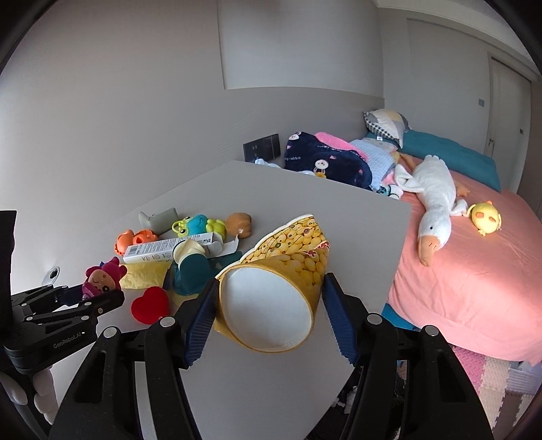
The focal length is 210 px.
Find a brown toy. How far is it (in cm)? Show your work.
Position in the image: (237, 223)
Opposite edges: (225, 225), (251, 225)
Apparent span = 251 - 225 = 26 px
Actual span ≈ 3.6 cm
Depth = focal length × actual span / apparent span = 210 × 3.6 / 26 = 29.1 cm
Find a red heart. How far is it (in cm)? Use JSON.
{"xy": [149, 307], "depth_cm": 18.1}
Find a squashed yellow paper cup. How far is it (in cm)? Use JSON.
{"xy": [270, 292], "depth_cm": 9.7}
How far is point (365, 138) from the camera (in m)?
1.47
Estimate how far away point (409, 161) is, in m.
1.23
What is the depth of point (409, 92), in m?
1.76
